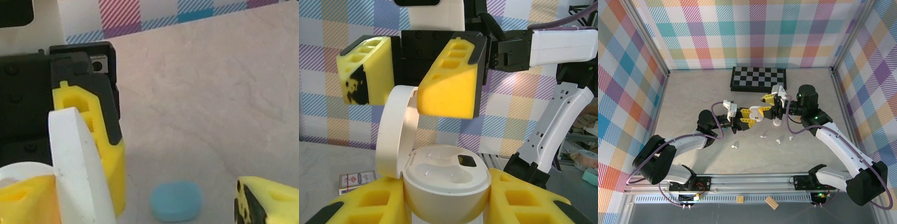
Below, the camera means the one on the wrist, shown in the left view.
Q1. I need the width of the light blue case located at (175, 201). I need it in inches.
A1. 2.3 in

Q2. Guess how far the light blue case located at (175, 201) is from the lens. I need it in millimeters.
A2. 413 mm

